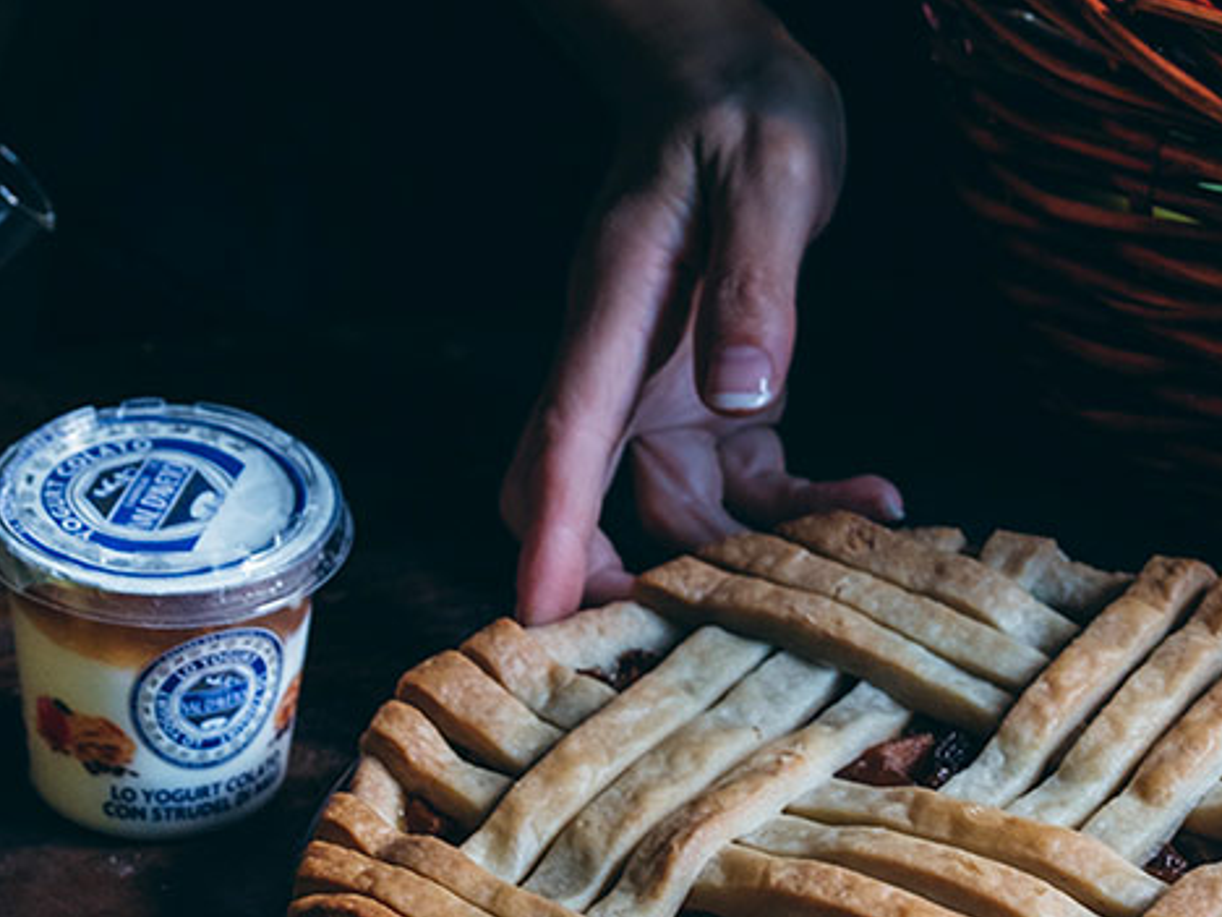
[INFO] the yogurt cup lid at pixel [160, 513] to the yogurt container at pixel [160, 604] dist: 0.03 metres
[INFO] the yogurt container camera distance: 0.74 metres
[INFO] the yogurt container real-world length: 0.09 metres
